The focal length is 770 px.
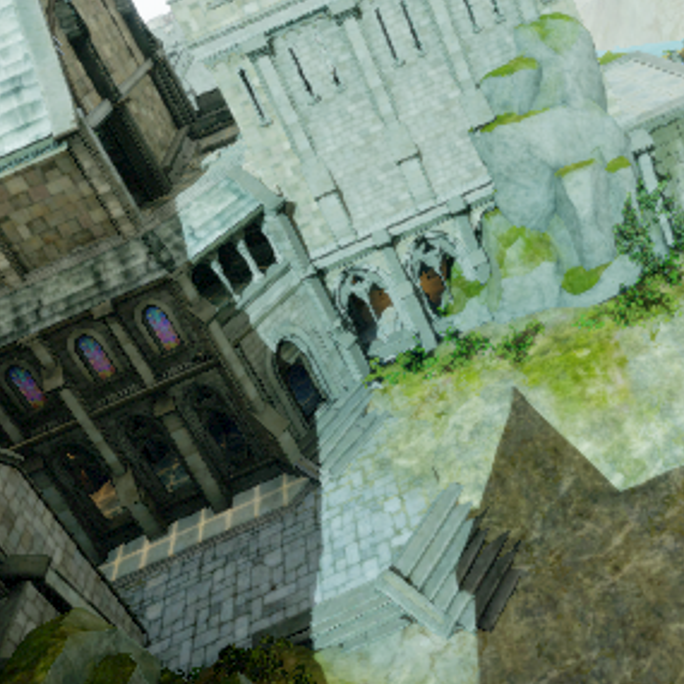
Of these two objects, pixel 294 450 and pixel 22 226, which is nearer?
pixel 22 226

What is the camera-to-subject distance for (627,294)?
2893 cm

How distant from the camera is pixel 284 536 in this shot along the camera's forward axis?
28.2m

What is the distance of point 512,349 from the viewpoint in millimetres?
28586

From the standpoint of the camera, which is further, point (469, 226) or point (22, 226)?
point (469, 226)

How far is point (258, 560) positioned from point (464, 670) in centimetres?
854

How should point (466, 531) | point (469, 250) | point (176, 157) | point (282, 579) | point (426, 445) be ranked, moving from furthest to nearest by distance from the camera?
point (176, 157), point (469, 250), point (426, 445), point (282, 579), point (466, 531)

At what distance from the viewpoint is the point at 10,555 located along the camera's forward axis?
2214 cm

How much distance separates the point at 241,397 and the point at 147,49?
19393mm

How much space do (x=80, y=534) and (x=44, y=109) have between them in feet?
50.4

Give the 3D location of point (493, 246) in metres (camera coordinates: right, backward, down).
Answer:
(6.09, -30.06, -3.96)

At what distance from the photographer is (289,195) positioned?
96.1 feet

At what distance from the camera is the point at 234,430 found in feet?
110

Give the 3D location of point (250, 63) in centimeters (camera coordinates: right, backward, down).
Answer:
(-328, -2698, -1018)

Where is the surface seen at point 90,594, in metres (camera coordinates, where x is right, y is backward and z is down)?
(-7.40, -25.23, 7.25)

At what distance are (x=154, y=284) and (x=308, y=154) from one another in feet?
24.2

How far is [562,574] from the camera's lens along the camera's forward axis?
75.5 feet

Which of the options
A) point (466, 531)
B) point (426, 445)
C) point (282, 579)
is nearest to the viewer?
point (466, 531)

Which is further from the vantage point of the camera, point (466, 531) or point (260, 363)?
point (260, 363)

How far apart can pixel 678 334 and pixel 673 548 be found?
7839 mm

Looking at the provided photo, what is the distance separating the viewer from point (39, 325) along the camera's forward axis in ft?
88.7

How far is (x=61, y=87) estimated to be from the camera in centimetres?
2483

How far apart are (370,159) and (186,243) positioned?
7604 millimetres
